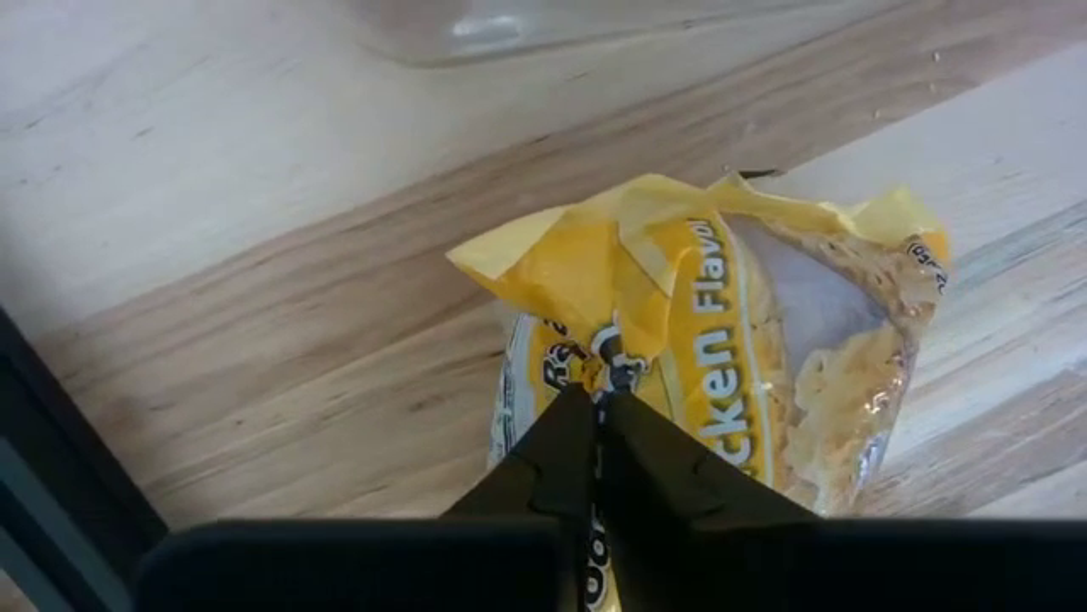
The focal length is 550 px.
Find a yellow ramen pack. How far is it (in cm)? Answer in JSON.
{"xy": [726, 298], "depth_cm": 10.4}
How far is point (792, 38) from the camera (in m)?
0.13
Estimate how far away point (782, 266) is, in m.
0.11
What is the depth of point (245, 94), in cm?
12.0
